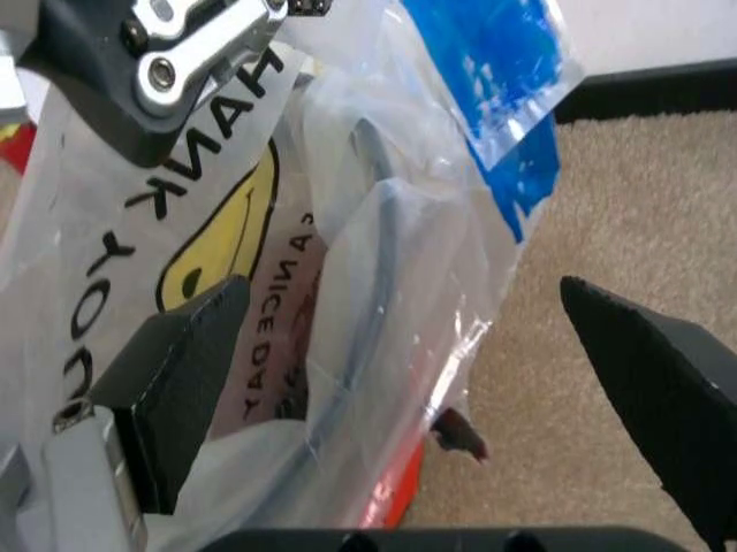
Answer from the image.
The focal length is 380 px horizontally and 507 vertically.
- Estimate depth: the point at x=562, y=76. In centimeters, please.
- Approximately 16.6 cm
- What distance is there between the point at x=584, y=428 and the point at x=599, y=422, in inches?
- Approximately 0.6 in
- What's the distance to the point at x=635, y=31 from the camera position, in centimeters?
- Approximately 39.5 cm
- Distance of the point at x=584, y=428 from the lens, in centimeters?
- Approximately 34.6 cm
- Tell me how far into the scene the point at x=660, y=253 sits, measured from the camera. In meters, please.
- Approximately 0.387 m
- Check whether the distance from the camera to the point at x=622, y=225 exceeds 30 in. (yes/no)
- No
